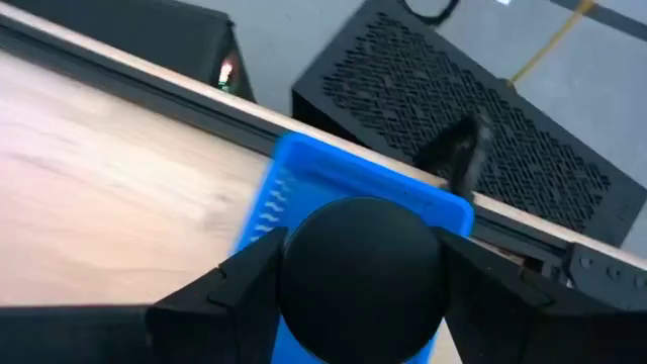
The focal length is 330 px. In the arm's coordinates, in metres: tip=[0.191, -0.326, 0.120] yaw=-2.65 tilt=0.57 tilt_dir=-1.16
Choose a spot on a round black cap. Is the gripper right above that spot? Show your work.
Round black cap: pixel (364, 273)
Going straight down, the gripper lands at: (356, 239)
Gap right in the image ≈ -0.002 m
Gap up in the image ≈ -0.009 m
Image right, in the arm's axes = (cos(yaw), sin(yaw)) = (cos(-2.65), sin(-2.65)) = (-0.882, -0.472)
Image up, in the arm's axes = (-sin(yaw), cos(yaw)) = (0.472, -0.882)
Move = gap right * image right + gap up * image up = -0.002 * (-0.882, -0.472) + (-0.009) * (0.472, -0.882) = (-0.002, 0.009) m
New position = tip + move = (0.191, -0.326) + (-0.002, 0.009) = (0.189, -0.317) m
Length of the move = sqrt((-0.002)^2 + 0.009^2) = 0.009 m
Lined up (within 0.02 m)? 0.009 < 0.02, so yes
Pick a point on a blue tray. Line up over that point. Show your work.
Blue tray: pixel (304, 172)
Going straight down, the gripper lands at: (356, 239)
Gap right in the image ≈ -0.019 m
Gap up in the image ≈ 0.049 m
Image right, in the arm's axes = (cos(yaw), sin(yaw)) = (cos(-2.65), sin(-2.65)) = (-0.882, -0.472)
Image up, in the arm's axes = (-sin(yaw), cos(yaw)) = (0.472, -0.882)
Move = gap right * image right + gap up * image up = -0.019 * (-0.882, -0.472) + 0.049 * (0.472, -0.882) = (0.040, -0.034) m
New position = tip + move = (0.191, -0.326) + (0.040, -0.034) = (0.231, -0.360) m
Length of the move = sqrt(0.040^2 + (-0.034)^2) = 0.052 m
Lined up already (within 0.02 m)? 0.052 >= 0.02, so no
